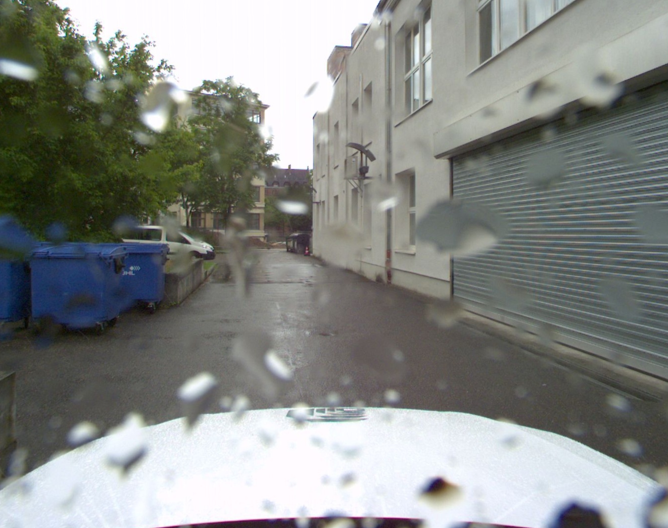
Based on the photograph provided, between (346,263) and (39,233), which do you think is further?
(346,263)

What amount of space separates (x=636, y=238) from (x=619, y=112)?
1.49 metres

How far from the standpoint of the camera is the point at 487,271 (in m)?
9.12

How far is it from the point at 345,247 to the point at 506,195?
12.4m

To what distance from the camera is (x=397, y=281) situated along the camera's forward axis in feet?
47.6

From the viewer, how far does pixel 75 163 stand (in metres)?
11.7

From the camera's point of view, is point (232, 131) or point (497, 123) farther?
point (232, 131)

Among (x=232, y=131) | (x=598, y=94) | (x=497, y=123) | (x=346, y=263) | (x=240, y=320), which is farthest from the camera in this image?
(x=232, y=131)

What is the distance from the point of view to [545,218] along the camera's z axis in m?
7.26

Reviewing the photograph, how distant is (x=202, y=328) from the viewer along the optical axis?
7841 millimetres

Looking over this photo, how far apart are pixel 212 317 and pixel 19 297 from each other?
3.06 meters

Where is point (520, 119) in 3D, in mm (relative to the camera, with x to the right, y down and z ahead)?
(2810, -2173, 7197)

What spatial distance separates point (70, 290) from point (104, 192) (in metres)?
7.30

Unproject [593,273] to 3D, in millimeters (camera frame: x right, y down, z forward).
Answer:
(3364, 107, 6400)

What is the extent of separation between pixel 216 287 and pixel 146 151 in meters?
4.34

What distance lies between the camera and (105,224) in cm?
1377

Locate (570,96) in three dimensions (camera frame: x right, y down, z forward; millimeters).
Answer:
(2994, -2106, 6045)

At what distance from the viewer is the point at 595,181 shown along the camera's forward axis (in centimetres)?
627

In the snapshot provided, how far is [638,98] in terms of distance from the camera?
5478 mm

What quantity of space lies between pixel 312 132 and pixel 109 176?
787 inches

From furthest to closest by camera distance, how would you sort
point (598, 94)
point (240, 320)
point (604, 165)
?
point (240, 320) > point (604, 165) > point (598, 94)

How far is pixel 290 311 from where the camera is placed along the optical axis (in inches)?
379

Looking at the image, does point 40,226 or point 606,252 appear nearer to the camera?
point 606,252
